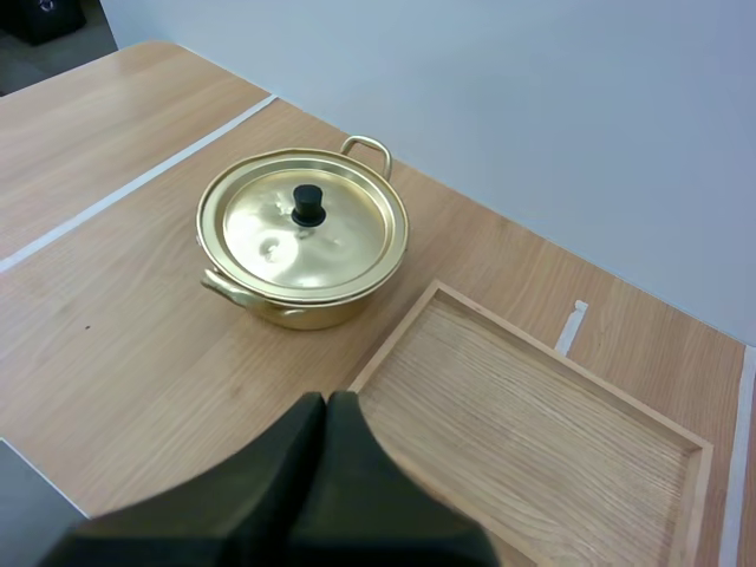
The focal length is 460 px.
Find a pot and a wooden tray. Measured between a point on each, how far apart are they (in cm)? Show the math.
Pot: pixel (302, 229), depth ≈ 36.0 cm
Wooden tray: pixel (573, 473), depth ≈ 34.4 cm
Difference across the image ≈ 27.8 cm
Depth difference = 36.0 - 34.4 = 1.6 cm
Total distance = √(difference across the image² + depth difference²) = √(27.8² + 1.6²) = 27.8 cm
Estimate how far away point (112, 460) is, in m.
0.314
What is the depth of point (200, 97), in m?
0.569
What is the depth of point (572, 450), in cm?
35.5
